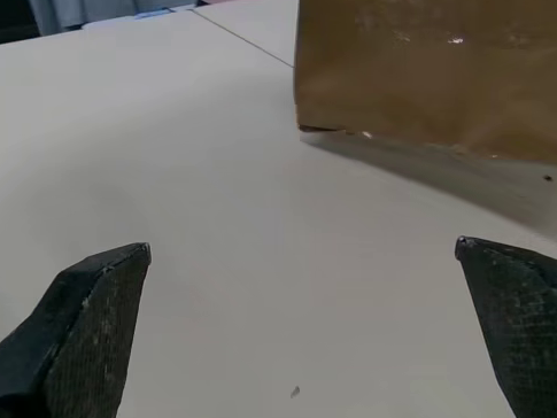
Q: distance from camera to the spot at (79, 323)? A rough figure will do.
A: 0.07 meters
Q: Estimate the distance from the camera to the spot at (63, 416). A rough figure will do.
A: 0.06 meters
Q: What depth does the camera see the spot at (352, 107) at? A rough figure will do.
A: 0.35 meters
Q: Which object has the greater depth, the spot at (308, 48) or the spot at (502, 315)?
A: The spot at (308, 48)
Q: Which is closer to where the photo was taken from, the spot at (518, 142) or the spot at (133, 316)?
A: The spot at (133, 316)
